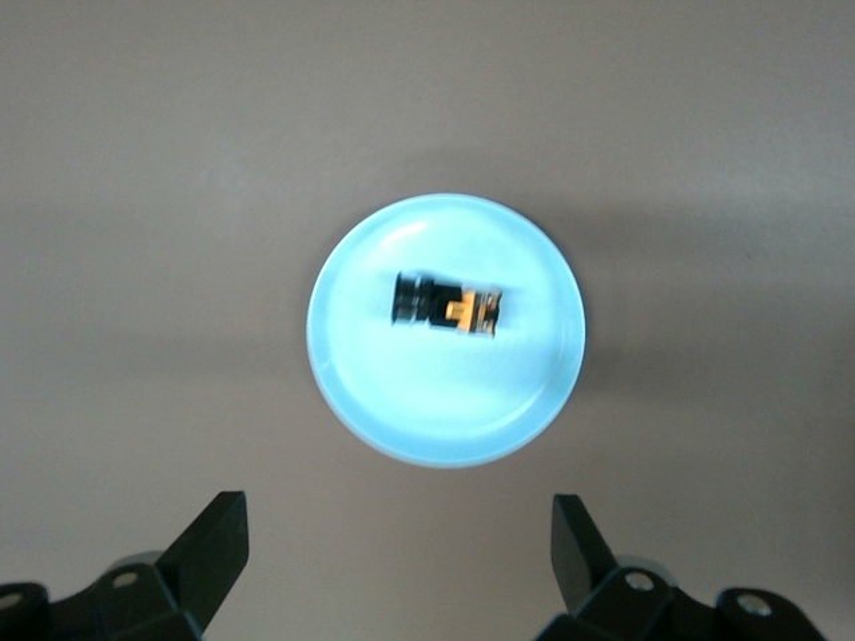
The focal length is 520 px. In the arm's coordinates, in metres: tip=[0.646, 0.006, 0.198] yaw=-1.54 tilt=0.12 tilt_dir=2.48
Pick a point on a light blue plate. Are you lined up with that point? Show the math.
Light blue plate: pixel (434, 397)
Spot straight below the gripper: (438, 364)
Error right in the image: about -0.003 m
Error up in the image: about -0.024 m
Image right, in the arm's axes = (cos(yaw), sin(yaw)) = (cos(-1.54), sin(-1.54)) = (0.031, -1.000)
Image up, in the arm's axes = (-sin(yaw), cos(yaw)) = (1.000, 0.031)
Move = error right * image right + error up * image up = -0.003 * (0.031, -1.000) + (-0.024) * (1.000, 0.031) = (-0.024, 0.002) m
Target = tip + move = (0.646, 0.006) + (-0.024, 0.002) = (0.622, 0.008) m
Length of the move = sqrt((-0.024)^2 + 0.002^2) = 0.024 m
Lined up (within 0.02 m)? 0.024 >= 0.02, so no
